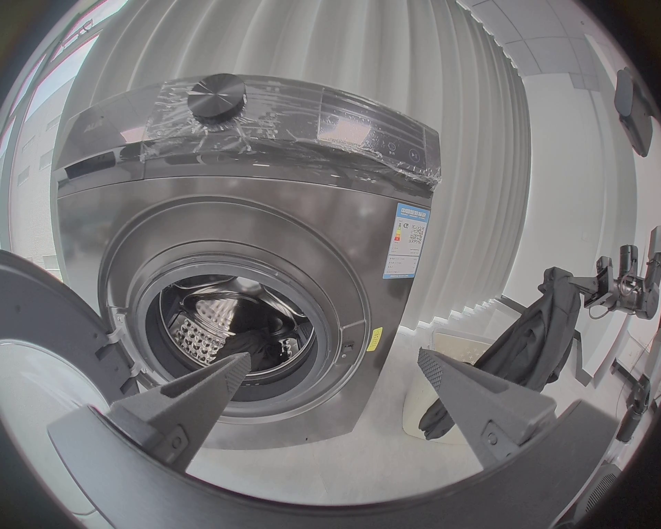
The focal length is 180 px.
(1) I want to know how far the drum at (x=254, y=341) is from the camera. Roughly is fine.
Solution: 19 inches.
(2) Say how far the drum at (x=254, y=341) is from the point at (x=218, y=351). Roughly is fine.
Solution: 5 inches.
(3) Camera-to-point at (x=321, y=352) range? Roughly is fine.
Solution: 11 inches.
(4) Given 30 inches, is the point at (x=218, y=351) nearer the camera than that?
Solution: Yes.
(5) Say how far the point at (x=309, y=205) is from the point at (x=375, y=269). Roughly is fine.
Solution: 5 inches.
